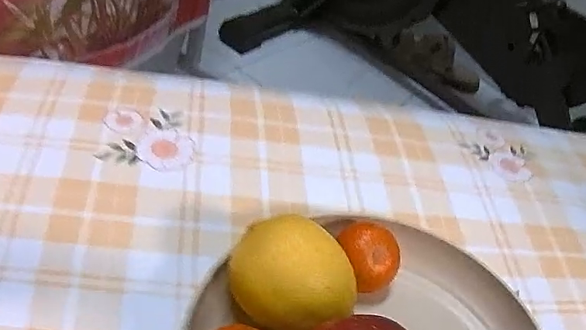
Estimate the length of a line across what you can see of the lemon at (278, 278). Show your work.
Real size ≈ 5.5 cm
Endpoints: (234, 298), (342, 251)
Size in the image = √((342 - 234)² + (298 - 251)²) = 118 px
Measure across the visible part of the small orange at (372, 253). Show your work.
Real size ≈ 3.7 cm
Endpoints: (359, 221), (385, 285)
Size in the image = √((385 - 359)² + (285 - 221)²) = 69 px
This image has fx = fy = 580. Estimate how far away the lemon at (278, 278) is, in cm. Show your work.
Distance from the camera = focal length · real size / size in the image = 580 · 5.5 / 118 = 27.0 cm
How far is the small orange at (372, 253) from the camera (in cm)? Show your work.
Distance from the camera = focal length · real size / size in the image = 580 · 3.7 / 69 = 31.1 cm
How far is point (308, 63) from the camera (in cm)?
137.7
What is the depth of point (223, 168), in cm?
36.8
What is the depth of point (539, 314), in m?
0.352
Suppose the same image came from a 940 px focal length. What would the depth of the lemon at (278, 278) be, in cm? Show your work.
Distance from the camera = focal length · real size / size in the image = 940 · 5.5 / 118 = 43.8 cm
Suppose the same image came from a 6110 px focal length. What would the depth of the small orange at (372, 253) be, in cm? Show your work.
Distance from the camera = focal length · real size / size in the image = 6110 · 3.7 / 69 = 327.6 cm
